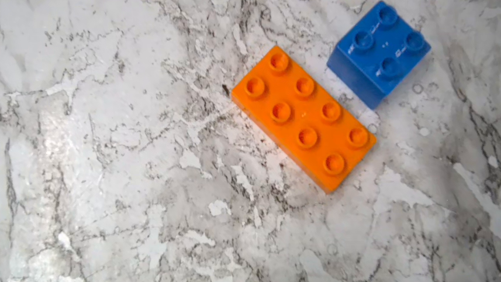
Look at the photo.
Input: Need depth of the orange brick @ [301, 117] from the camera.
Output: roughly 178 millimetres
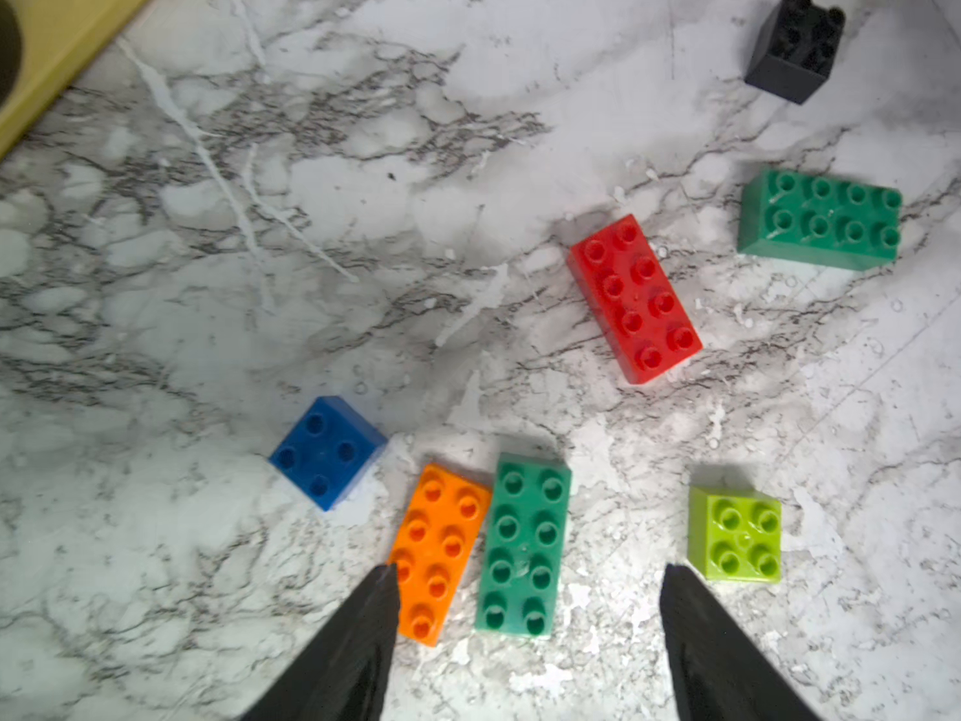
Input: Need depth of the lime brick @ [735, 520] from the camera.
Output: roughly 176 millimetres
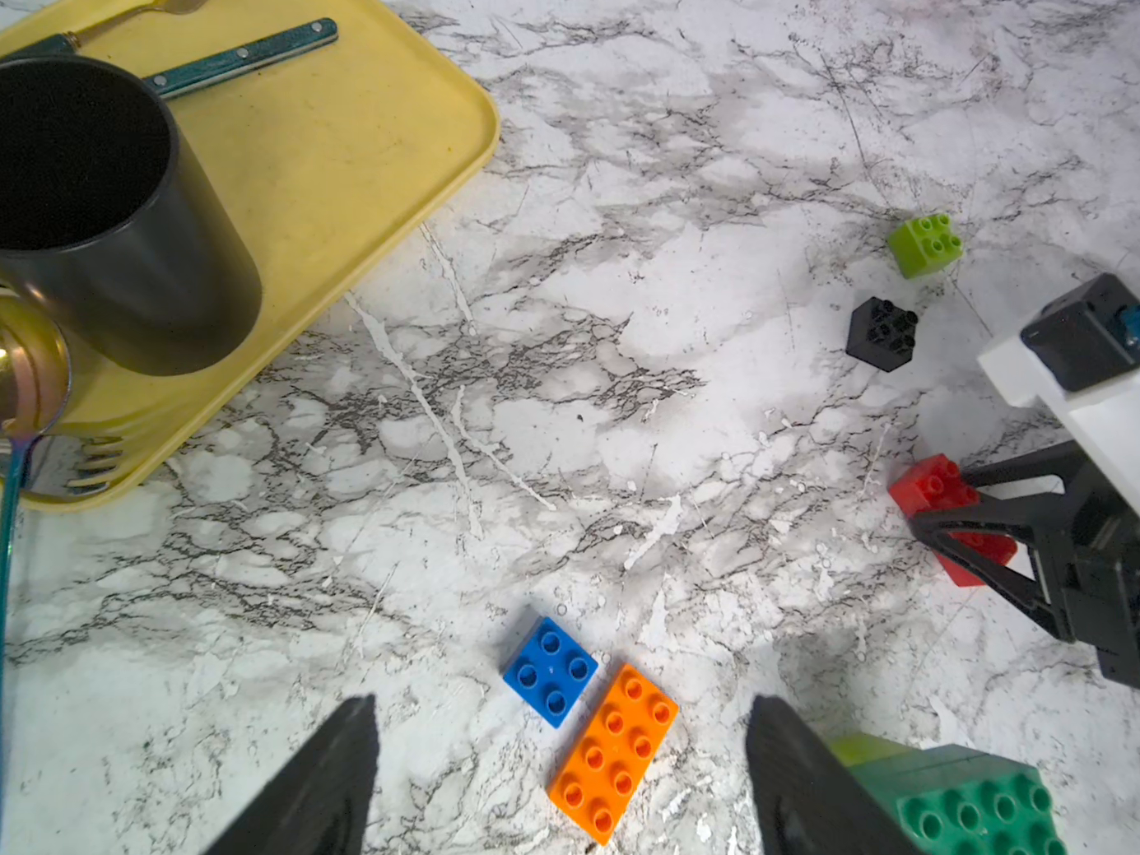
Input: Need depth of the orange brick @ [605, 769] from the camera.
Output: roughly 241 millimetres
